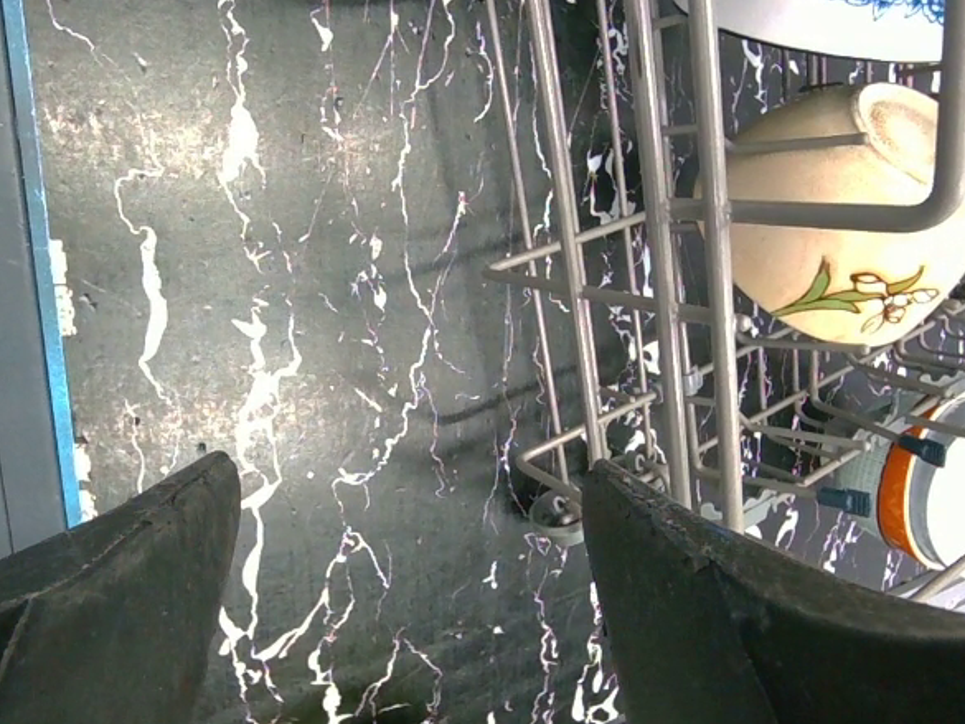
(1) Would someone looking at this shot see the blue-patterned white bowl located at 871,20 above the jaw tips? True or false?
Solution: true
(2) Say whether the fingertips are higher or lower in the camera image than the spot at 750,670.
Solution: higher
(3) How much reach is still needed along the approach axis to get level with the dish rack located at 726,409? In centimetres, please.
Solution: 3.4 centimetres
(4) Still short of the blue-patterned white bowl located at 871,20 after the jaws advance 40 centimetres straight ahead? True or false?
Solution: false
